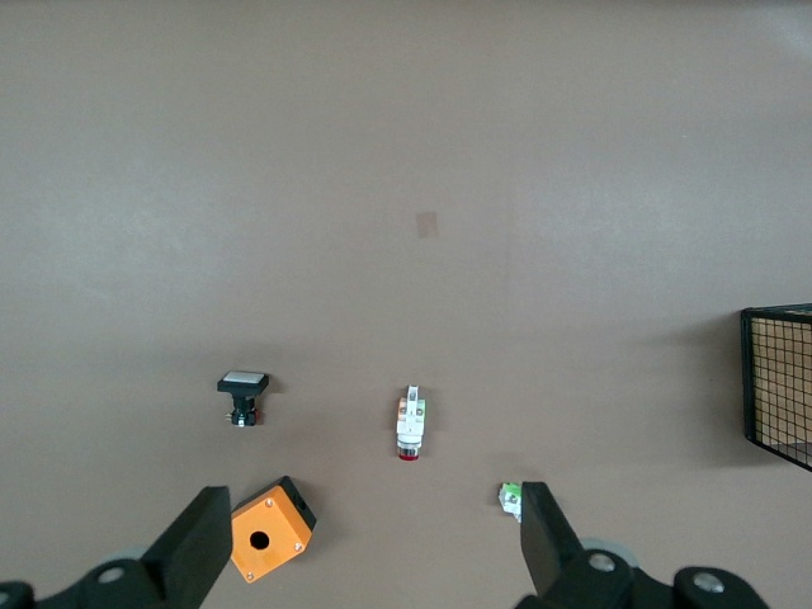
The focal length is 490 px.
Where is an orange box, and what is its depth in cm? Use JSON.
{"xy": [272, 525], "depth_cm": 53.2}
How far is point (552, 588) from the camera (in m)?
0.096
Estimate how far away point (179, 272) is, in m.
0.580
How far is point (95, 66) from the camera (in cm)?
56.4
